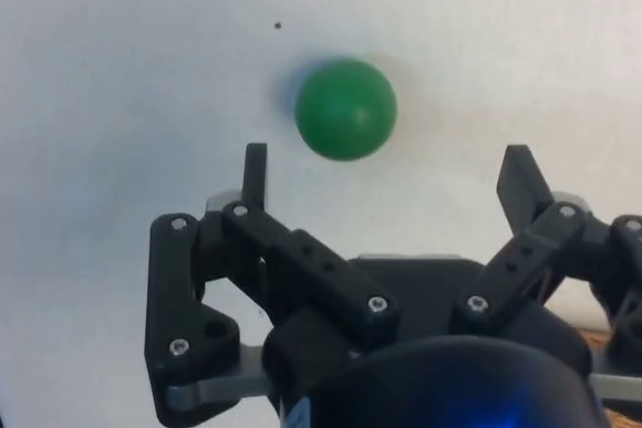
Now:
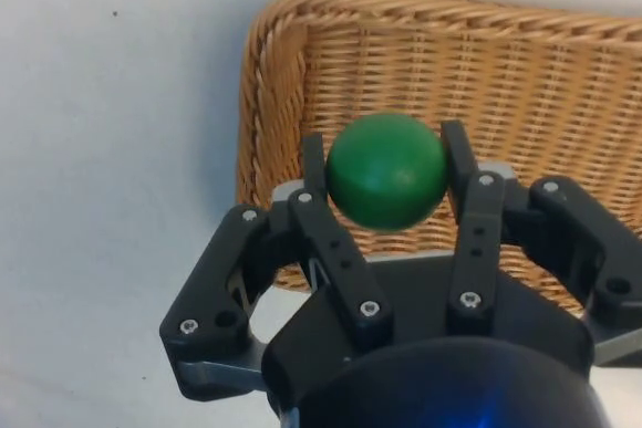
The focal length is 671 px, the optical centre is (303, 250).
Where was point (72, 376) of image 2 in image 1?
out of view
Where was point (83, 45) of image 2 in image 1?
hidden
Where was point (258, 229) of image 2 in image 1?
moved
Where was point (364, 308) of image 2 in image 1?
moved
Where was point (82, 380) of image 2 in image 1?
out of view
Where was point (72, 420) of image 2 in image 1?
out of view
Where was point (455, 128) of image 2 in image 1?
moved
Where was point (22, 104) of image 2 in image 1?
hidden
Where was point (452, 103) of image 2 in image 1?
hidden
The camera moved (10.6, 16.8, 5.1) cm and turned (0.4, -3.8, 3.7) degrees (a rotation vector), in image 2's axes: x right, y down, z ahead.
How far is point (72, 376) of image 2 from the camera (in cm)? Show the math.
Same point in image 1: out of view, so can't triangulate
Depth by eye ~ 58.2 cm
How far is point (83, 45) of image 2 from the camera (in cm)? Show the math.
Same point in image 1: hidden, so can't triangulate
Depth by eye ~ 37.9 cm
